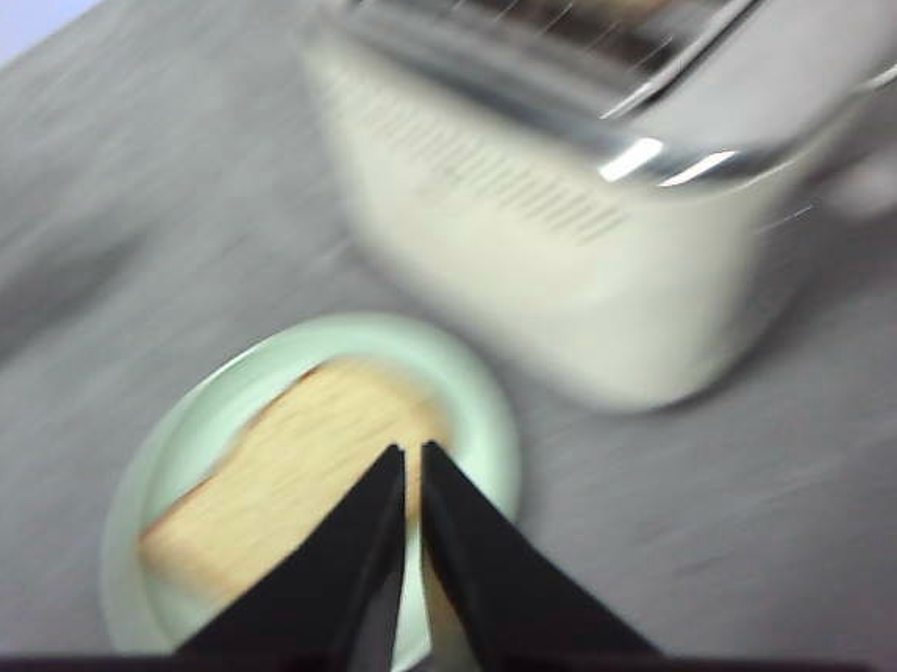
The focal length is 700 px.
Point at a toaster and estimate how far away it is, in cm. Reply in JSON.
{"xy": [522, 221], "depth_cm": 29.8}
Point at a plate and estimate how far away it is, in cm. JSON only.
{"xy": [475, 393], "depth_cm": 39.2}
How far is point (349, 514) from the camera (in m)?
0.094
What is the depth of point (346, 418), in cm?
38.3
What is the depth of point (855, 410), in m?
0.359
